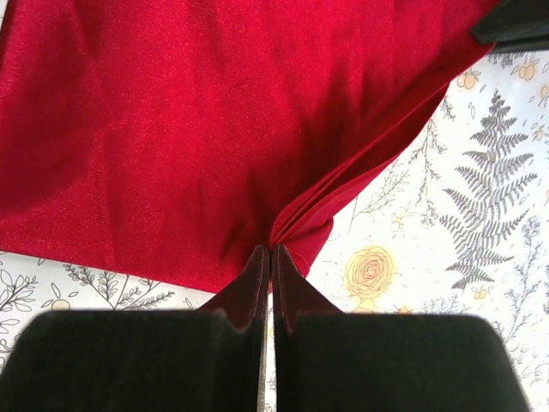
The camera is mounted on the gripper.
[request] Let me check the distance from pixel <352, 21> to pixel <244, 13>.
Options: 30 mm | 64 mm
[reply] 64 mm
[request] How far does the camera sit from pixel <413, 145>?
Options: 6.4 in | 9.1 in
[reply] 9.1 in
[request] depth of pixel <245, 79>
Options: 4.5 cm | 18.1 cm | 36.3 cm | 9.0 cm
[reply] 18.1 cm
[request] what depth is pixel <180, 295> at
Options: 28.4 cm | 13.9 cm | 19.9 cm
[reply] 19.9 cm
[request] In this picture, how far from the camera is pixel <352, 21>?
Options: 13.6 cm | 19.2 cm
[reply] 19.2 cm
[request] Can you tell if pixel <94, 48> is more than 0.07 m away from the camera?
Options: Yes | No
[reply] Yes
